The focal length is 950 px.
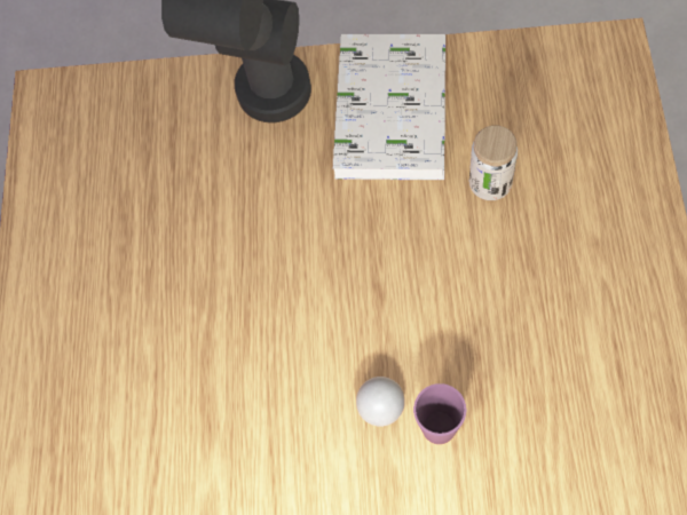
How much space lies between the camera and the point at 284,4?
1.347 meters

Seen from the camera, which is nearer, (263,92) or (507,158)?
(507,158)

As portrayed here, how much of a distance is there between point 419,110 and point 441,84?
5.9 cm

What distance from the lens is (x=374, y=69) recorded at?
1.500m

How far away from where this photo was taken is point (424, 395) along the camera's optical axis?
1.232 metres

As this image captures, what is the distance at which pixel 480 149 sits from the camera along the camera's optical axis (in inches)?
52.31

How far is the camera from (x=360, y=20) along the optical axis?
233.8cm

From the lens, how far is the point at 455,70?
1526 mm

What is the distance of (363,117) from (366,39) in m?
0.145

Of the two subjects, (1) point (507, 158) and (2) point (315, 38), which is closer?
(1) point (507, 158)

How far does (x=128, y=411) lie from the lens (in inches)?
53.12

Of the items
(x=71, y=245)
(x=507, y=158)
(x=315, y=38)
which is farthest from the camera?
(x=315, y=38)

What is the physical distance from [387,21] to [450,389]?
4.394 ft

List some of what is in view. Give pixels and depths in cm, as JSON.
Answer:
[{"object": "cup", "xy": [440, 412], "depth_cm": 130.7}, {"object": "jar", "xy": [492, 163], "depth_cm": 132.3}, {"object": "ball", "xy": [380, 401], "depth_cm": 125.7}, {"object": "book", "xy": [391, 108], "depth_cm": 147.0}]

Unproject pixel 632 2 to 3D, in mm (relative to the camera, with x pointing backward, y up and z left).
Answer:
(-2295, 626, -709)

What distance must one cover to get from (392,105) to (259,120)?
213 mm

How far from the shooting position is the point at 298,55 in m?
1.562

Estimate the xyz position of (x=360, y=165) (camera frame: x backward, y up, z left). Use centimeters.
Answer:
(-143.5, 13.9, -2.5)
